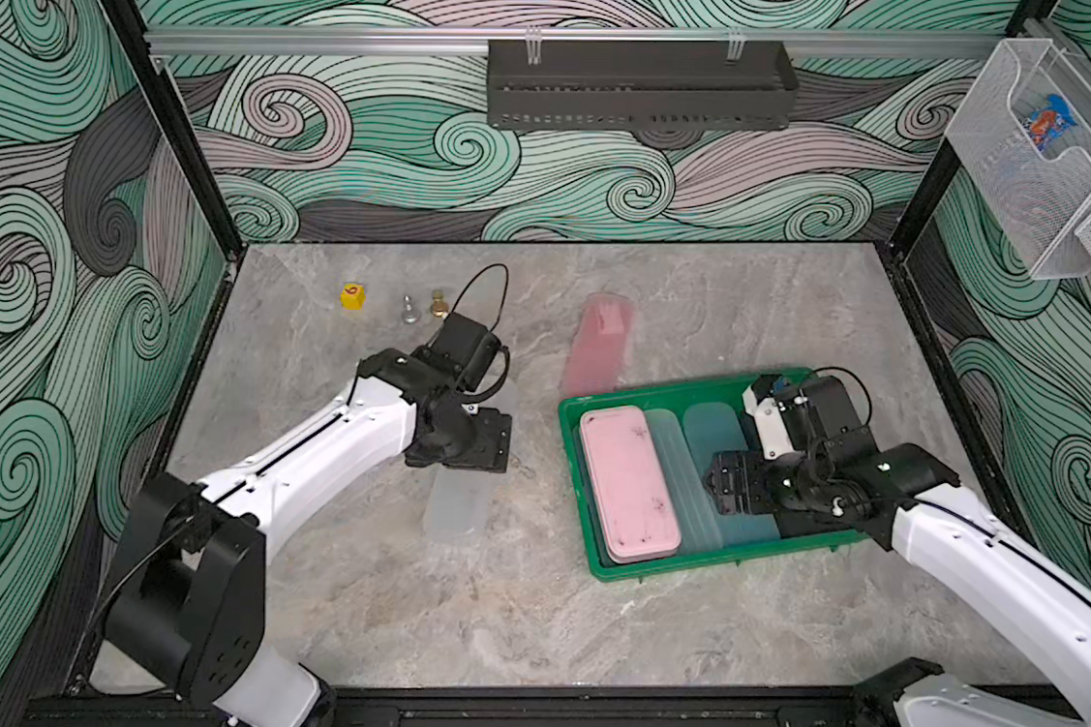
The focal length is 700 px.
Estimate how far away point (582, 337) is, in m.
1.10
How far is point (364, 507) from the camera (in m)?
0.92
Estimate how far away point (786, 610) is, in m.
0.85
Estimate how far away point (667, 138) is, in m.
1.12
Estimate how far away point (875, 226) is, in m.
1.26
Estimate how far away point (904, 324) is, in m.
1.14
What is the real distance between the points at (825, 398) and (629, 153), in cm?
60.6
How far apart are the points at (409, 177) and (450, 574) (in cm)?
63.8
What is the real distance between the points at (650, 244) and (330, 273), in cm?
56.0
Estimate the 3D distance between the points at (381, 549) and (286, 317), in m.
0.43
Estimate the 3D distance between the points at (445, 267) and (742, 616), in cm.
69.9
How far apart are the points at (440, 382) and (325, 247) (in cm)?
71.2
